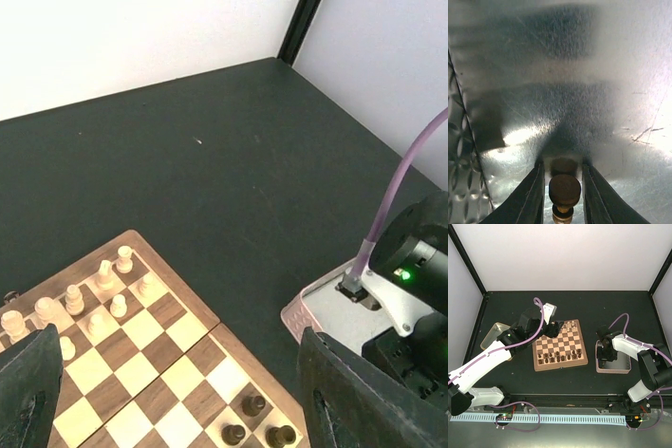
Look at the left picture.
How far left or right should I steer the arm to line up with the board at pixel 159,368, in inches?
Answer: Left 0.8 in.
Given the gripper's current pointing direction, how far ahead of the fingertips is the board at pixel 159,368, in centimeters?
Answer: 17.6 cm.
